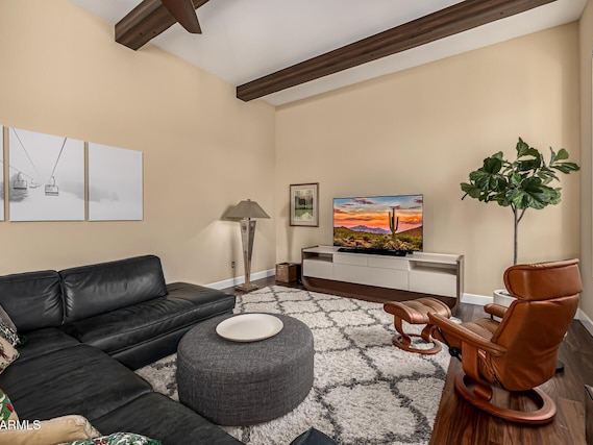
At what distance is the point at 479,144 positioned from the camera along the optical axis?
3671 millimetres

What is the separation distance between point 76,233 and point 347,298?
3.25 metres

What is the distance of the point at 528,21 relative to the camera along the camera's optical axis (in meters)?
3.12

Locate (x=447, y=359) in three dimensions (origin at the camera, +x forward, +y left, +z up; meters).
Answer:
(2.29, -1.21, -1.09)

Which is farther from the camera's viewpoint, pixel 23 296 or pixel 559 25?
pixel 559 25

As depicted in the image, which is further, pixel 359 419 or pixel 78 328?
pixel 78 328

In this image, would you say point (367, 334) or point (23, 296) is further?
point (367, 334)

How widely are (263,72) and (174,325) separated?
145 inches

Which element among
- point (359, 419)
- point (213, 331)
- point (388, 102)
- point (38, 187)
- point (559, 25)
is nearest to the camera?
point (359, 419)

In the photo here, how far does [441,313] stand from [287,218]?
11.5 ft

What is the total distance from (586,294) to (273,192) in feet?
14.9

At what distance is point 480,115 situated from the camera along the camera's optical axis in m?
3.66

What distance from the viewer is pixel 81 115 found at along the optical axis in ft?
9.76

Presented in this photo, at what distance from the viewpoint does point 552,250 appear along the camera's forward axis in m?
3.27

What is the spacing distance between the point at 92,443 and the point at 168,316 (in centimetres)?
193

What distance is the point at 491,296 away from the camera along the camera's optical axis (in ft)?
11.8

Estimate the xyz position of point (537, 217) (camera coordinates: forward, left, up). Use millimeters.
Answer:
(3339, -2833, 62)

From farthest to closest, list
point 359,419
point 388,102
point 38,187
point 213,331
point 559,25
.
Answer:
point 388,102
point 559,25
point 38,187
point 213,331
point 359,419

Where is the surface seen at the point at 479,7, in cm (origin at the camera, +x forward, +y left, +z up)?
(275, -178, 208)

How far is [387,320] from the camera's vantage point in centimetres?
312

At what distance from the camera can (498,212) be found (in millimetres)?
3535

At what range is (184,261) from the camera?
157 inches

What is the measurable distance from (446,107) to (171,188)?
12.7ft
